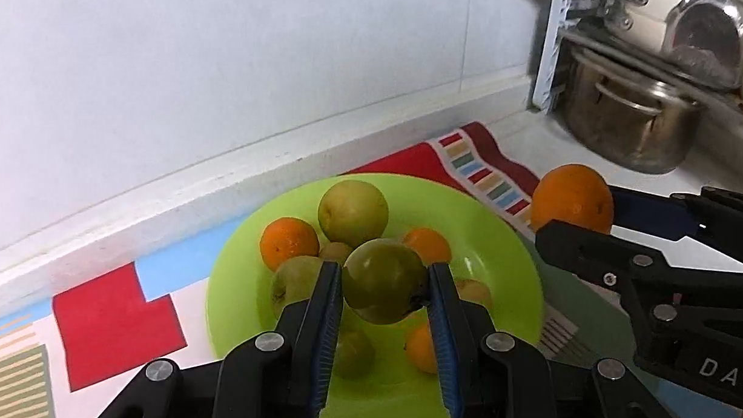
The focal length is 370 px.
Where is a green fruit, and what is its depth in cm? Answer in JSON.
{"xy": [352, 210], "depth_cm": 25.3}
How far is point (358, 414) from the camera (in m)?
0.17
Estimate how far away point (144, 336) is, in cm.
20.1
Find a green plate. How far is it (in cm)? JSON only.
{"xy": [386, 410], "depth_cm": 17.1}
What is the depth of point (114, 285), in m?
0.22
